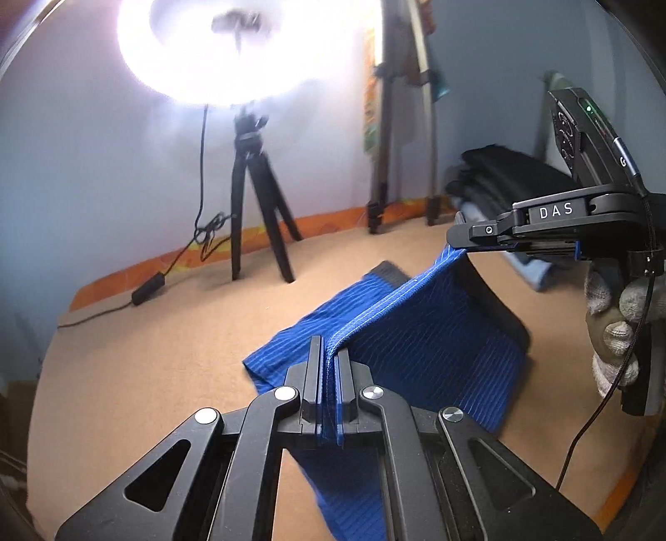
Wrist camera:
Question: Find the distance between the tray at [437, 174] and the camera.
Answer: not in frame

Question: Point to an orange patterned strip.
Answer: [333, 225]

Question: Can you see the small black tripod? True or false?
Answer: true

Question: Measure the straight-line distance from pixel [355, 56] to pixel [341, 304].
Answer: approx. 38.2 cm

